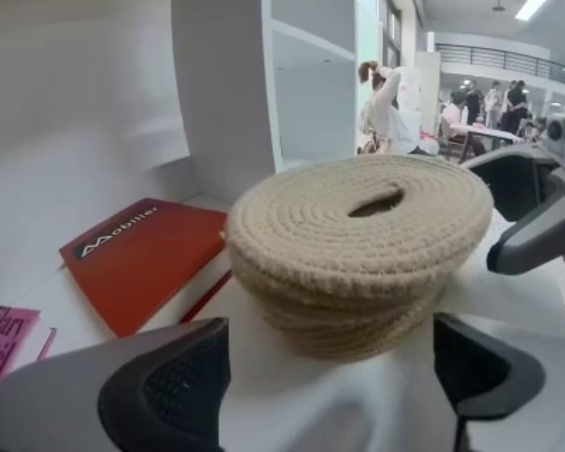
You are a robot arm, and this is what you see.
So how far away from us is the spot at [304, 157] in this picture?
Roughly 0.552 meters
I'm wondering how far the spot at [459, 146] is from the spot at [304, 157].
Roughly 3.024 meters
The spot at [308, 31]: less than 0.2 meters from camera? Return a boolean.
False
Has the spot at [486, 84] got more than 0.97 meters of space between it and the camera? Return a boolean.
True
